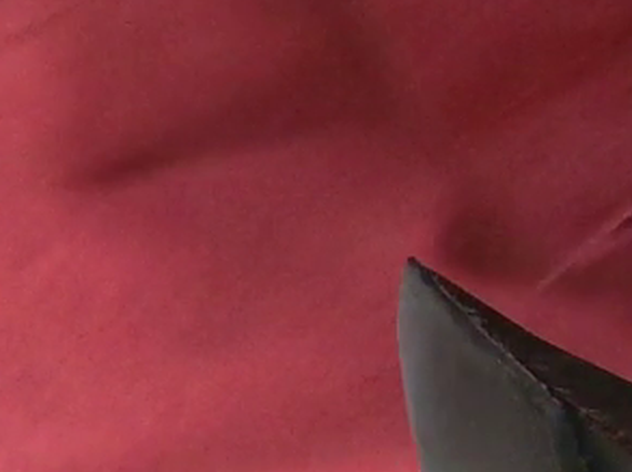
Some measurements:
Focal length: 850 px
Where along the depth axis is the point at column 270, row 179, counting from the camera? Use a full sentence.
Measured from the camera, the point at column 270, row 179 is 16.3 centimeters away.
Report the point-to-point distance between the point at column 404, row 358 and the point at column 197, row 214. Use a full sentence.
A string stretched from the point at column 404, row 358 to the point at column 197, row 214 would measure 5.1 centimeters.
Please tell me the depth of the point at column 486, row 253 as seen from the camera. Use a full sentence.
The distance between the lens and the point at column 486, row 253 is 16.3 centimeters.
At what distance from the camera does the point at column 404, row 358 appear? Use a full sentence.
The distance from the camera to the point at column 404, row 358 comes out to 14.7 centimeters.
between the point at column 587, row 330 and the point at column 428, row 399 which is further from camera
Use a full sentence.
Comparing how far the point at column 587, row 330 and the point at column 428, row 399 are from the camera, the farther is the point at column 587, row 330.
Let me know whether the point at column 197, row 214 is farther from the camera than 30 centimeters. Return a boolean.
False
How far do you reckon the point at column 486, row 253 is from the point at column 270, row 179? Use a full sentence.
A string stretched from the point at column 486, row 253 to the point at column 270, row 179 would measure 4.2 centimeters.
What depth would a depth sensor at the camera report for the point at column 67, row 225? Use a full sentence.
The point at column 67, row 225 sits 17.7 centimeters from the camera.
